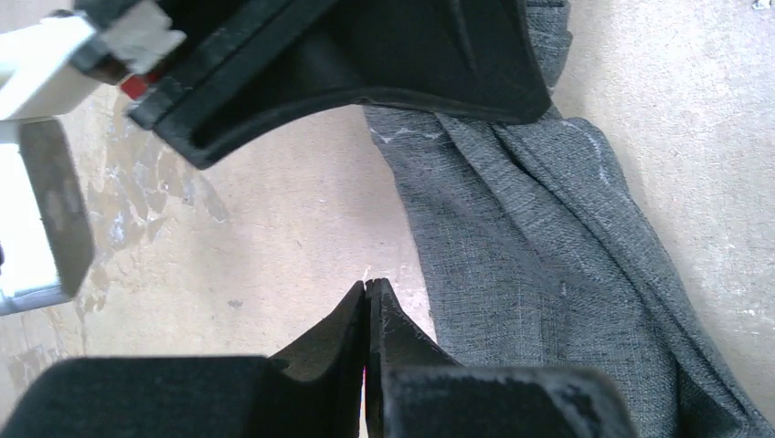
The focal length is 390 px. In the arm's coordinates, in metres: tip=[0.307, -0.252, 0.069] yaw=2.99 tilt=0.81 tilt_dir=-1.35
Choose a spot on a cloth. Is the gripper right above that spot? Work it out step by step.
Cloth: pixel (556, 287)
Spot straight below the gripper: (418, 261)
Offset right in the picture ≈ 0.065 m
Offset up in the picture ≈ -0.002 m
Picture right, in the arm's axes = (cos(yaw), sin(yaw)) = (cos(2.99), sin(2.99)) = (-0.989, 0.151)
Picture up, in the arm's axes = (-sin(yaw), cos(yaw)) = (-0.151, -0.989)
Move = offset right × picture right + offset up × picture up = 0.065 × (-0.989, 0.151) + (-0.002) × (-0.151, -0.989) = (-0.064, 0.012) m
Goal = tip + move = (0.307, -0.252) + (-0.064, 0.012) = (0.243, -0.240) m
Distance to move = √((-0.064)² + 0.012²) = 0.065 m
Lined up (within 0.02 m)? 0.065 ≥ 0.02, so no
